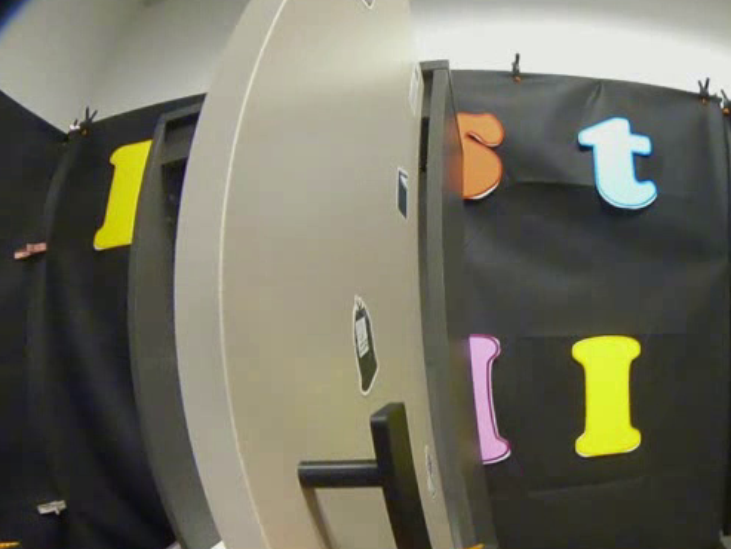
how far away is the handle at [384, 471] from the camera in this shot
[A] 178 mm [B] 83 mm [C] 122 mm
C

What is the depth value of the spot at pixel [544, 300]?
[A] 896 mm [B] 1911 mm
A

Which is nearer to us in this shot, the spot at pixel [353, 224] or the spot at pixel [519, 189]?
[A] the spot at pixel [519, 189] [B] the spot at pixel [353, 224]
B

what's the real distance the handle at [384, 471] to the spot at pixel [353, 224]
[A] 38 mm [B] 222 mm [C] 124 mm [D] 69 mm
C

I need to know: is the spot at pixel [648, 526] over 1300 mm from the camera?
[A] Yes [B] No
B

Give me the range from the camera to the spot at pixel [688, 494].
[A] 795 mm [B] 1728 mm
A

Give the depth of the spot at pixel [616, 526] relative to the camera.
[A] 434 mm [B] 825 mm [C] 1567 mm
B

